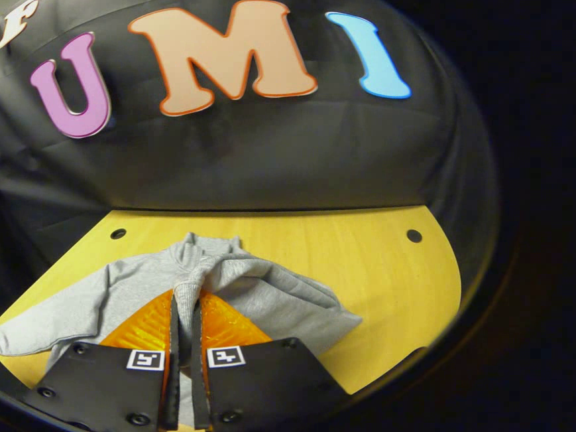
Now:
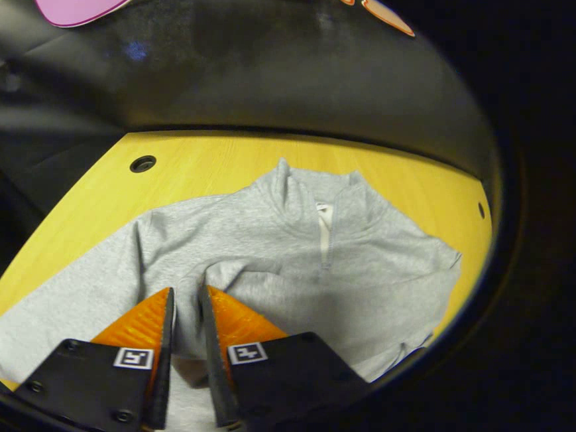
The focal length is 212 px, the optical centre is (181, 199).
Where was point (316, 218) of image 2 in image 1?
[198, 264]
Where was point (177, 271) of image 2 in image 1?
[125, 287]
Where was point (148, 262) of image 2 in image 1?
[112, 282]
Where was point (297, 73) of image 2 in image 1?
[204, 175]
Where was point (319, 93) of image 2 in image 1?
[220, 185]
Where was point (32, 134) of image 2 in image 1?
[46, 205]
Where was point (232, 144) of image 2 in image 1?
[171, 222]
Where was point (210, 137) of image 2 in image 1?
[159, 216]
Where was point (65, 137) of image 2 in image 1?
[69, 210]
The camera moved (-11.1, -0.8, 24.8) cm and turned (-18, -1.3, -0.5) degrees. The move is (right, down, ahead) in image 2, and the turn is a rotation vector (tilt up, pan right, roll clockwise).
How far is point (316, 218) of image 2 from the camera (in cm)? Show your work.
In image 1: (198, 264)
Lens distortion: too large to triangulate
Depth by eye ≈ 20.6 cm
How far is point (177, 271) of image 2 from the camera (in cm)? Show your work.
In image 1: (125, 287)
Lens distortion: too large to triangulate
Depth by eye ≈ 20.4 cm
